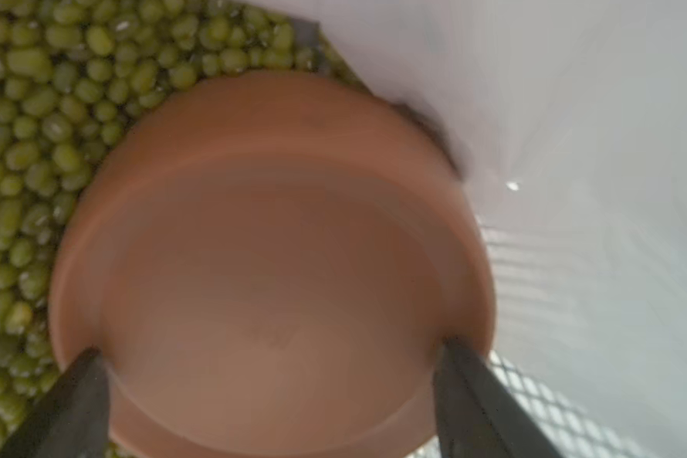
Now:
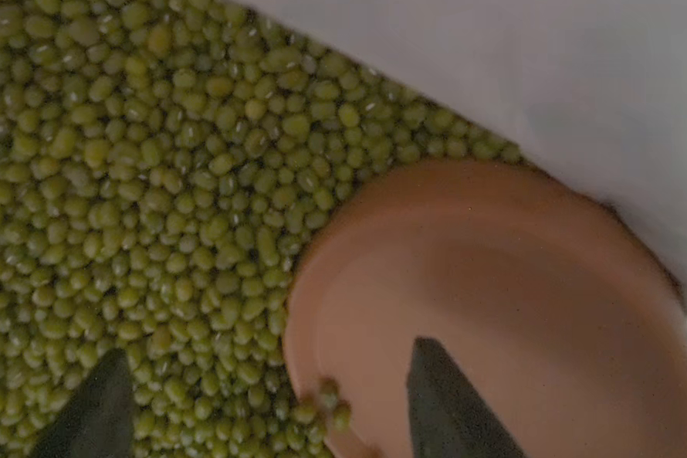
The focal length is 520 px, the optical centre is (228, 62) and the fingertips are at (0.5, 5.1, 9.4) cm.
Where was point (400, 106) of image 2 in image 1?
[164, 22]
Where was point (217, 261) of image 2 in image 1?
out of view
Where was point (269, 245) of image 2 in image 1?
[13, 221]
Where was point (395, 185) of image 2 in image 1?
[171, 123]
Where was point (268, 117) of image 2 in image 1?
out of view
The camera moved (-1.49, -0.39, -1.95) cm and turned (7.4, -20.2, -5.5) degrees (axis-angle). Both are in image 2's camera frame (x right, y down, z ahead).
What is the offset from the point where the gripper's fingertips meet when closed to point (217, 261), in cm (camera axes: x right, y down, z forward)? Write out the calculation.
Same point in image 1: out of view, so can't triangulate
Depth by eye ≈ 13.2 cm
Right of the camera ≈ -0.3 cm
Down from the camera ≈ 4.7 cm
From the fingertips = (right, down, depth) - fingertips = (-0.3, 4.7, 13.2) - (0.5, 5.1, 9.4) = (-0.8, -0.4, 3.8) cm
Would closing now pinch that exact spot? no
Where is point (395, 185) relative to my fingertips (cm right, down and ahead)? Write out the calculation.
Same point in image 1: (171, 123)
Lens distortion: small
Without the rotation = (171, 123) rotated by (-7.4, 20.2, 5.5) degrees = (349, 198)
Disparity in x = 349 - 395 = -46 px
Pixels from centre = 349 - 228 = 121 px
Depth = (focal length · move right - pixels from centre · move ahead) / disparity = (520 · (-1.49) - 121 · (-1.95)) / (-46) = (-774.8 - (-235.95)) / (-46) = -538.85 / (-46) = 11.7 cm
Right of the camera ≈ 3.8 cm
Down from the camera ≈ 2.6 cm
From the fingertips = (right, down, depth) - fingertips = (3.8, 2.6, 11.7) - (0.5, 5.1, 9.4) = (3.3, -2.5, 2.3) cm
Would closing now pinch that exact spot? no
